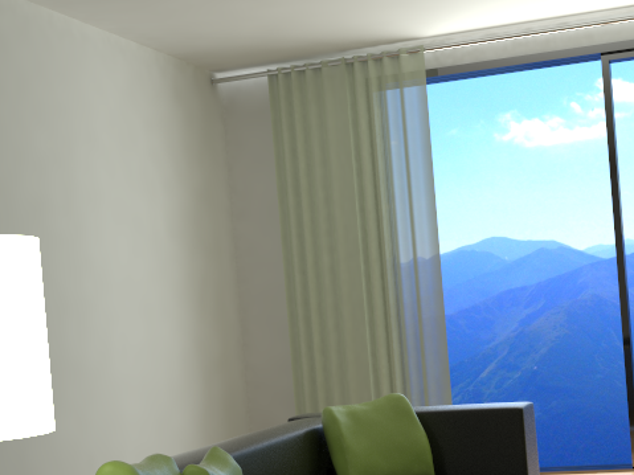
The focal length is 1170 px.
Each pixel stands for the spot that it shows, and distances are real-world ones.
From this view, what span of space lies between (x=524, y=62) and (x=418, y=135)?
2.46 ft

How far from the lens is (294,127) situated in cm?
737

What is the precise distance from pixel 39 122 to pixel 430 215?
2407mm

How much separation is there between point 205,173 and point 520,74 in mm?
6587

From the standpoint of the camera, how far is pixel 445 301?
1291cm

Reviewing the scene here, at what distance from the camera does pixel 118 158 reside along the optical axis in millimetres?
6350

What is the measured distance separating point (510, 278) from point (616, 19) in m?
6.52

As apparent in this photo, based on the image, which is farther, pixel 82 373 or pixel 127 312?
pixel 127 312

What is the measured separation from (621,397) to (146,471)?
10.4 meters

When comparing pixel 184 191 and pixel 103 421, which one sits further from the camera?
pixel 184 191

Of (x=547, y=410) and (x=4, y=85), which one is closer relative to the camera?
(x=4, y=85)

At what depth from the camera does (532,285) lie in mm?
12895

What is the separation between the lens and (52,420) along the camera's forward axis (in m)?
2.40

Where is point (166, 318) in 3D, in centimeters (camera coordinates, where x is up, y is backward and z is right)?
(-46, -664, -85)

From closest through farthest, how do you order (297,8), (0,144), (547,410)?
(0,144)
(297,8)
(547,410)

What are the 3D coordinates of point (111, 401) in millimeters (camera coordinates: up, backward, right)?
(-839, -6009, -1044)

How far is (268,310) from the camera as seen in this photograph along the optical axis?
750cm

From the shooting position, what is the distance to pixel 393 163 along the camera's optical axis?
7.08 meters

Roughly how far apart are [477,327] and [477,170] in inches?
68.7

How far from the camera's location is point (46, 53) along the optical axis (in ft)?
19.1

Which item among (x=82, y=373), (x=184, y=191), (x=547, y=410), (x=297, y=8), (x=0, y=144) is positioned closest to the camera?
(x=0, y=144)

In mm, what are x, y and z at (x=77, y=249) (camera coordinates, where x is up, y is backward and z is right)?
(-64, -5879, -1176)

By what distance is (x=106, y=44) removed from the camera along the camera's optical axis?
251 inches
